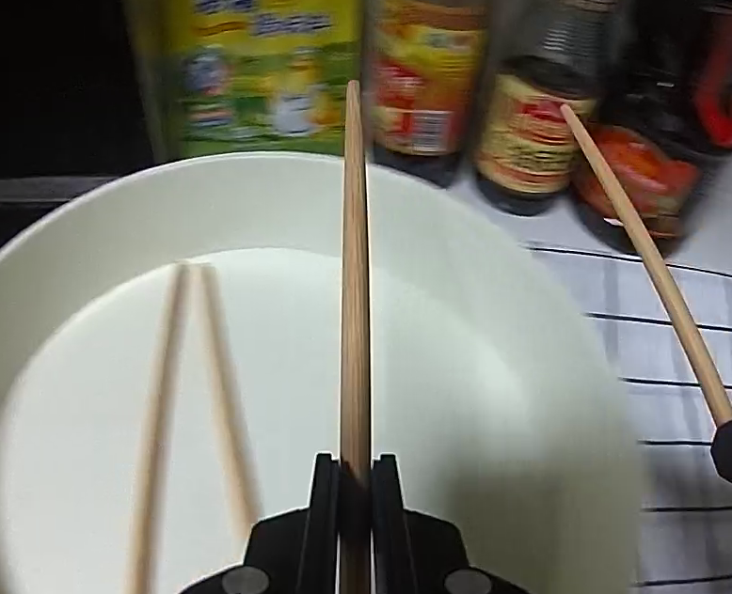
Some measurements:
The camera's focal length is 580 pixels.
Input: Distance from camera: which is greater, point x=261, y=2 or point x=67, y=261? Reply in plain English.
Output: Farther: point x=261, y=2
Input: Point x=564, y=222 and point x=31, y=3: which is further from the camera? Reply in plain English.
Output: The more distant is point x=564, y=222.
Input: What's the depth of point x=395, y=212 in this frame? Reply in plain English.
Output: It's 0.273 meters away.
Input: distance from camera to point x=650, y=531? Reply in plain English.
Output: Close to 0.243 meters.
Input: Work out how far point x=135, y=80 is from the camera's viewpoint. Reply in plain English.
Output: 0.304 meters from the camera.
